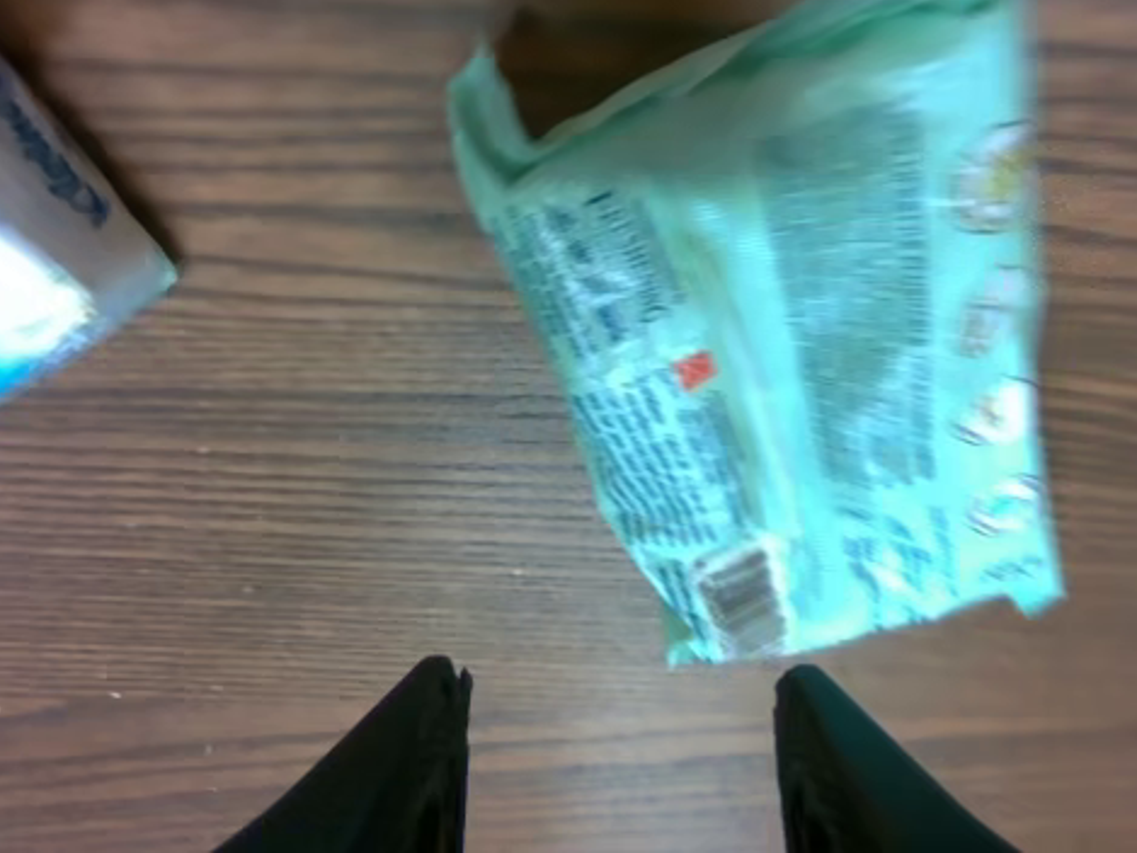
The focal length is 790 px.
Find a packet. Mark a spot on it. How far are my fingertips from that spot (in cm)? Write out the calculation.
Where the fingertips would meet: pixel (641, 702), depth ≈ 9.5 cm
Packet: pixel (760, 231), depth ≈ 9.8 cm
Ahead = object depth − fingertip depth = 9.8 − 9.5 = 0.3 cm
Right of the fingertips ≈ 1.5 cm
Down from the fingertips ≈ -5.7 cm
Total distance = √(ahead² + right² + down²) = √(0.3² + 1.5² + (-5.7)²) = 5.9 cm
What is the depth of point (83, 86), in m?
0.115
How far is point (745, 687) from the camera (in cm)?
18.6
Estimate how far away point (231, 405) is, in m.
0.145
